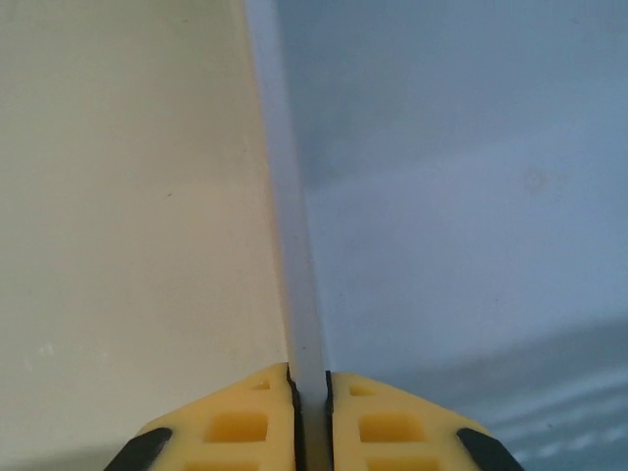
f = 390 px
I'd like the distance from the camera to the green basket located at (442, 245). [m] About 0.16 meters.
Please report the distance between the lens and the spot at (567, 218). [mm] About 161 millimeters.
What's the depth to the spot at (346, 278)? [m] About 0.16 meters.
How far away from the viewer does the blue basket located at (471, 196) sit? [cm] About 16 centimeters.
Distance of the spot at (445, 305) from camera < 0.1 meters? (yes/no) No.
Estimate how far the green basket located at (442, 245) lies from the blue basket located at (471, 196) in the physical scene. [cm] About 2 centimeters.
